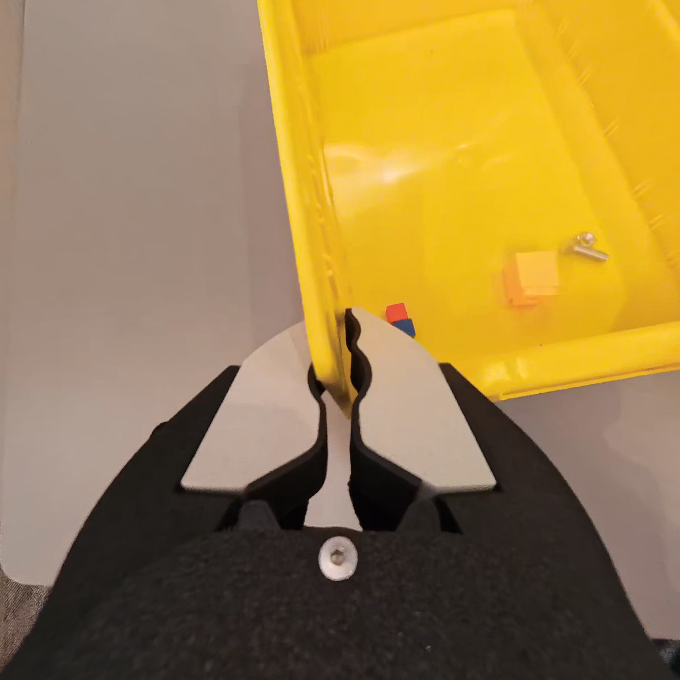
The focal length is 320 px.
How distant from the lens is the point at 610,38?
0.19 metres

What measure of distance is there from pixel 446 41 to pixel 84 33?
311 mm

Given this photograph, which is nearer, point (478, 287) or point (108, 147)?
point (478, 287)

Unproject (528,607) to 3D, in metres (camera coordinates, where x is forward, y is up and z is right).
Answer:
(0.044, -0.037, 0.026)

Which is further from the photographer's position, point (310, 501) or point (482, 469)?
point (310, 501)

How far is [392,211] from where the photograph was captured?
0.22 m

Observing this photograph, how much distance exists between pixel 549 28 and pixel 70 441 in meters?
0.50

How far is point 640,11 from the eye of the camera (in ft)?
0.57

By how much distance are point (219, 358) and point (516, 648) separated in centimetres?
25.9

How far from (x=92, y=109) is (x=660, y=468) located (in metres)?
0.55

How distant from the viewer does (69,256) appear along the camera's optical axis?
0.916 ft

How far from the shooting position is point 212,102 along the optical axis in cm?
27.0

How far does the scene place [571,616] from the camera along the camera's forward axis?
1.70 inches

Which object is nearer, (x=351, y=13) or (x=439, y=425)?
(x=439, y=425)

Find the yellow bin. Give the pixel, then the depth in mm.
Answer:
[436, 129], 234 mm

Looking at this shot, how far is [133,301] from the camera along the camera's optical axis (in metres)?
0.27

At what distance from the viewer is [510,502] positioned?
2.37 inches

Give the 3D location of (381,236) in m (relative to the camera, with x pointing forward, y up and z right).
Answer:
(0.221, 0.072, 0.030)

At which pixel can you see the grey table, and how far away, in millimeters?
(128, 203), 275 millimeters
